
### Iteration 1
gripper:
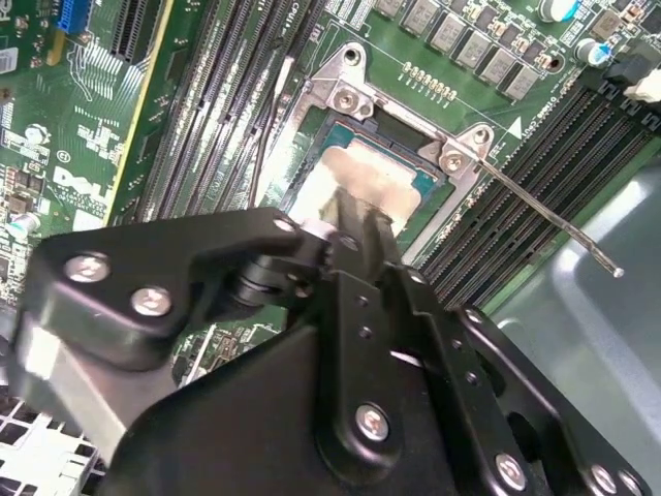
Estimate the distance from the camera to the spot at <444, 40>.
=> It's about 131 millimetres away.
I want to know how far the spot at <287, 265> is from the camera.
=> It's about 104 millimetres away.

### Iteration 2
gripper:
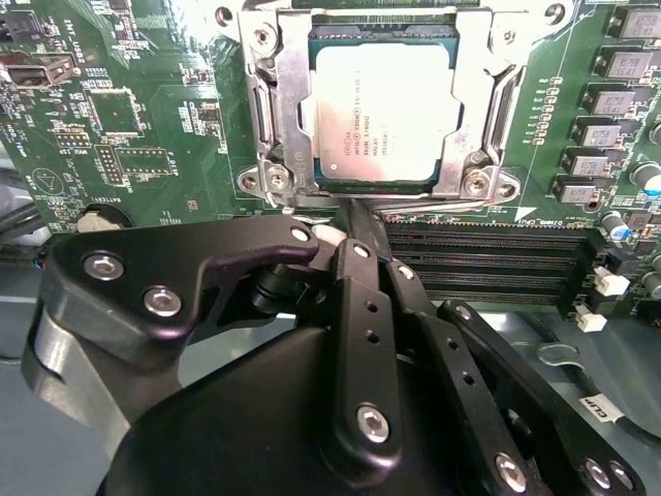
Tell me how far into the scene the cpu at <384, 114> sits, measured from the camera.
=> It's roughly 128 millimetres from the lens.
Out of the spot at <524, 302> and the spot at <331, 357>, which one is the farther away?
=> the spot at <524, 302>
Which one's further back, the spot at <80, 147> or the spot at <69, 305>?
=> It's the spot at <80, 147>.
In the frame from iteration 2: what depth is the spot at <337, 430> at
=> It's about 61 millimetres away.
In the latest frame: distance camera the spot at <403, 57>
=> I'd say 118 millimetres.
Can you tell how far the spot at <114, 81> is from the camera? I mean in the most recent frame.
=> 138 millimetres, roughly.
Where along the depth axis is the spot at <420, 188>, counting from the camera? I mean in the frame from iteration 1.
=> Estimated at 160 millimetres.
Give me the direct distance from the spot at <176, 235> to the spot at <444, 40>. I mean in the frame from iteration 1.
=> Roughly 105 millimetres.
